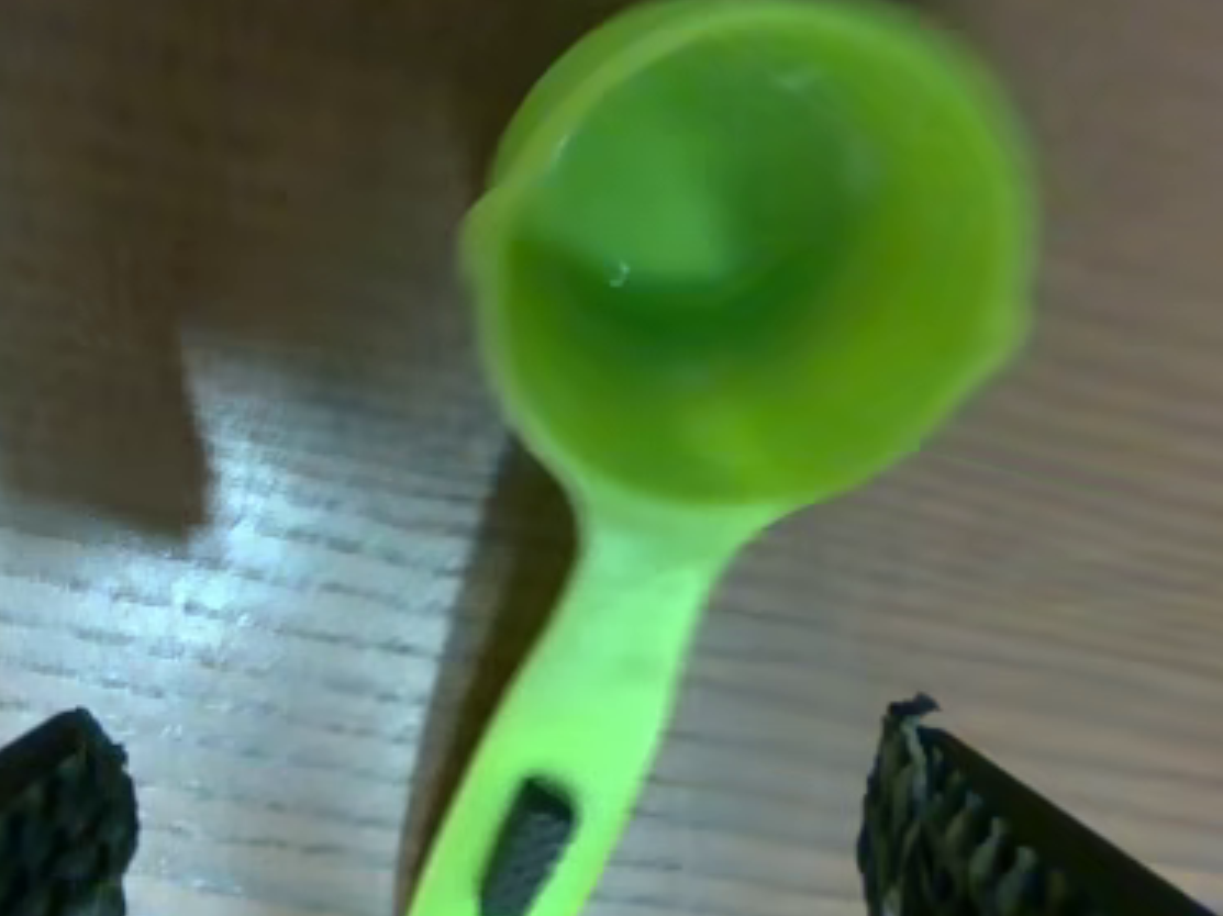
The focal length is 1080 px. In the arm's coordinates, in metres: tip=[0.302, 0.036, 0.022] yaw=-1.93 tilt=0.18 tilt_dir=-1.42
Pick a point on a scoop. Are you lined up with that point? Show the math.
Scoop: at (749, 235)
Where the gripper would land: (451, 590)
Offset right in the picture ≈ 0.031 m
Offset up in the picture ≈ 0.044 m
Picture right, in the arm's axes = (cos(yaw), sin(yaw)) = (cos(-1.93), sin(-1.93)) = (-0.352, -0.936)
Picture up, in the arm's axes = (-sin(yaw), cos(yaw)) = (0.936, -0.352)
Move = offset right × picture right + offset up × picture up = 0.031 × (-0.352, -0.936) + 0.044 × (0.936, -0.352) = (0.030, -0.045) m
Goal = tip + move = (0.302, 0.036) + (0.030, -0.045) = (0.332, -0.009) m
Length of the move = √(0.030² + (-0.045)²) = 0.054 m
Lined up (within 0.02 m)? 0.054 ≥ 0.02, so no
